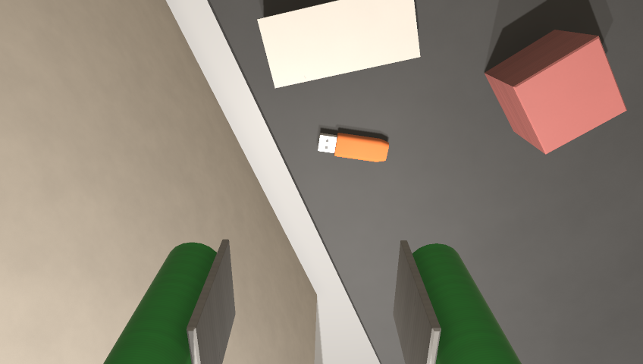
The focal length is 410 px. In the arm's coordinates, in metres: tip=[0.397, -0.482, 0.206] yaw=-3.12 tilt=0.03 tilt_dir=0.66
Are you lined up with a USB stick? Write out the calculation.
USB stick: at (354, 146)
Spot straight below the gripper: (323, 99)
Gap right in the picture ≈ 0.022 m
Gap up in the picture ≈ -0.030 m
Picture right, in the arm's axes = (cos(yaw), sin(yaw)) = (cos(-3.12), sin(-3.12)) = (-1.000, -0.022)
Picture up, in the arm's axes = (-sin(yaw), cos(yaw)) = (0.022, -1.000)
Move = gap right × picture right + gap up × picture up = 0.022 × (-1.000, -0.022) + (-0.030) × (0.022, -1.000) = (-0.023, 0.030) m
Target = tip + move = (0.397, -0.482) + (-0.023, 0.030) = (0.374, -0.452) m
Distance to move = √((-0.023)² + 0.030²) = 0.038 m
Lined up (within 0.02 m)? 0.038 ≥ 0.02, so no
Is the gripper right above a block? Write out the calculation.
Block: at (338, 39)
Spot straight below the gripper: (323, 99)
Gap right in the picture ≈ 0.009 m
Gap up in the picture ≈ 0.041 m
Picture right, in the arm's axes = (cos(yaw), sin(yaw)) = (cos(-3.12), sin(-3.12)) = (-1.000, -0.022)
Picture up, in the arm's axes = (-sin(yaw), cos(yaw)) = (0.022, -1.000)
Move = gap right × picture right + gap up × picture up = 0.009 × (-1.000, -0.022) + 0.041 × (0.022, -1.000) = (-0.008, -0.041) m
Target = tip + move = (0.397, -0.482) + (-0.008, -0.041) = (0.389, -0.523) m
Distance to move = √((-0.008)² + (-0.041)²) = 0.042 m
Lined up (within 0.02 m)? 0.042 ≥ 0.02, so no
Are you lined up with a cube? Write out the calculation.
Cube: at (556, 89)
Spot straight below the gripper: (323, 99)
Gap right in the picture ≈ 0.128 m
Gap up in the picture ≈ 0.019 m
Picture right, in the arm's axes = (cos(yaw), sin(yaw)) = (cos(-3.12), sin(-3.12)) = (-1.000, -0.022)
Picture up, in the arm's axes = (-sin(yaw), cos(yaw)) = (0.022, -1.000)
Move = gap right × picture right + gap up × picture up = 0.128 × (-1.000, -0.022) + 0.019 × (0.022, -1.000) = (-0.128, -0.022) m
Target = tip + move = (0.397, -0.482) + (-0.128, -0.022) = (0.269, -0.504) m
Distance to move = √((-0.128)² + (-0.022)²) = 0.130 m
Lined up (within 0.02 m)? 0.130 ≥ 0.02, so no
